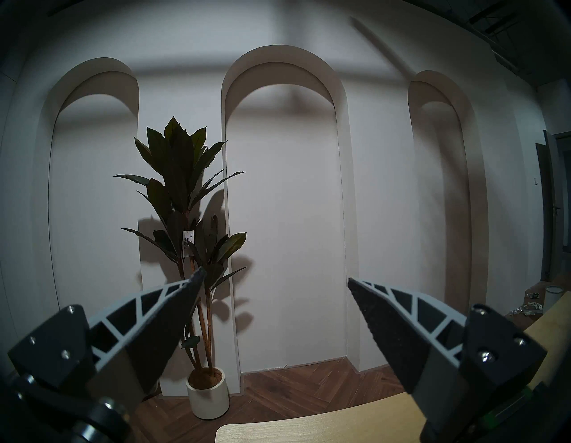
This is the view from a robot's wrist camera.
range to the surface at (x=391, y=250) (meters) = 1.37
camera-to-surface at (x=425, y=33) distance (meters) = 1.47
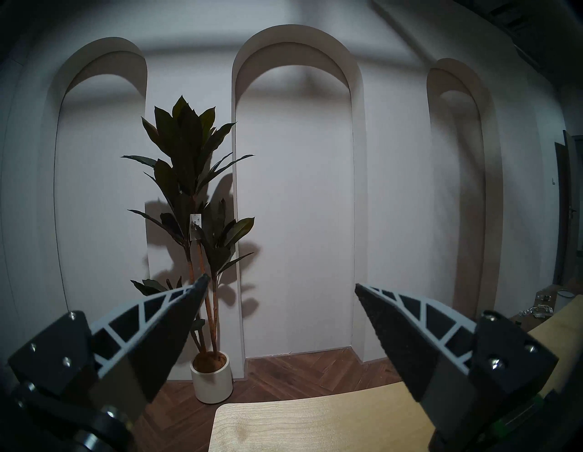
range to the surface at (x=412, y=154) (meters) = 1.35
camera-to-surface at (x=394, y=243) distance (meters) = 1.37
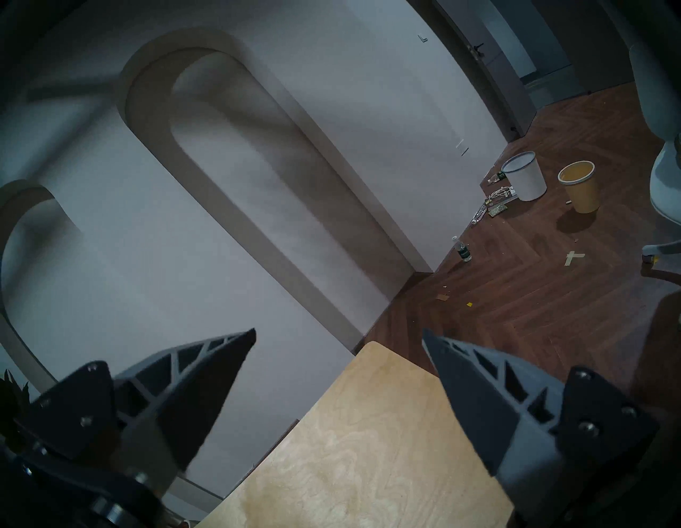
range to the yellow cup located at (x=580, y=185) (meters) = 1.08
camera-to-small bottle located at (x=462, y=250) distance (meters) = 1.59
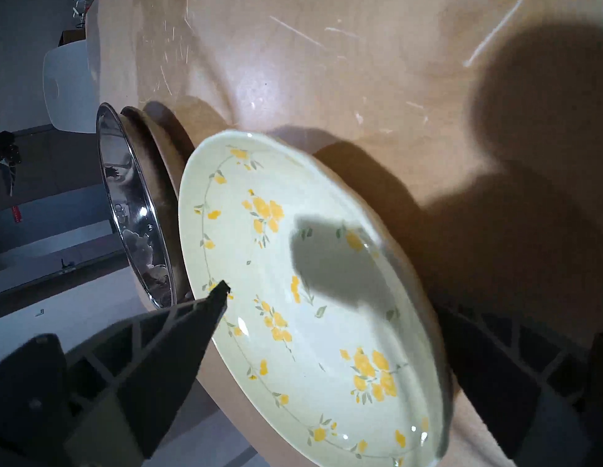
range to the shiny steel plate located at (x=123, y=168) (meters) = 0.30
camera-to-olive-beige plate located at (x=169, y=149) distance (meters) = 0.22
